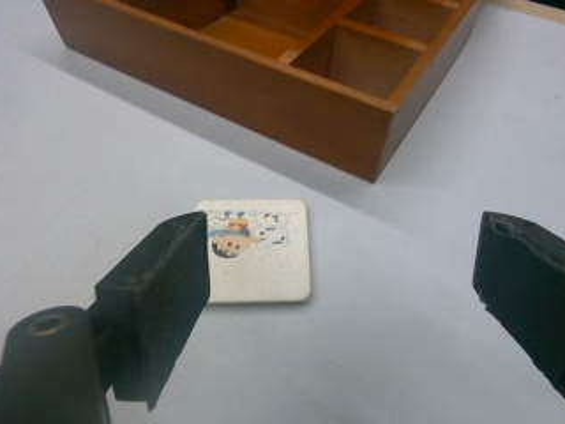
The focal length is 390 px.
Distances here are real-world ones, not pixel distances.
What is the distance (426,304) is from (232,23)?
27.2 centimetres

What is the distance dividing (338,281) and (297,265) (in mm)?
20

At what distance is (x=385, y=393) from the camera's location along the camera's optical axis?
0.486 feet

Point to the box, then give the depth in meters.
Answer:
(286, 71), 0.194 meters

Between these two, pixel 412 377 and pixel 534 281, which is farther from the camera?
pixel 412 377

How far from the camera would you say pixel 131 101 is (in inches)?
10.24

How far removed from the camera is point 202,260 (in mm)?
90

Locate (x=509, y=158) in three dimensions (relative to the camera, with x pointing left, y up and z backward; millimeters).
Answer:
(-140, 33, -227)

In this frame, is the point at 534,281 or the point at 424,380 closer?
the point at 534,281

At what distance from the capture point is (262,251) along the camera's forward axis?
185 millimetres

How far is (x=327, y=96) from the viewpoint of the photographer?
189mm

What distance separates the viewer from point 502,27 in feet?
1.073

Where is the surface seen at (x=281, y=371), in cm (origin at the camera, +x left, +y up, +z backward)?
(0.0, -6.4, -15.4)

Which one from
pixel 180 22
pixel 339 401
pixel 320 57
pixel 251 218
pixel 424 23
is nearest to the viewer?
pixel 339 401

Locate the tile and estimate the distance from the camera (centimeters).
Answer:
(263,253), 18.4 centimeters

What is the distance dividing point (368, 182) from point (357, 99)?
0.052m

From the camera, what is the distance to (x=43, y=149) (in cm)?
23.2

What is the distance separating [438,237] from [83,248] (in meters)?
0.176

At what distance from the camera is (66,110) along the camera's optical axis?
25.4 centimetres
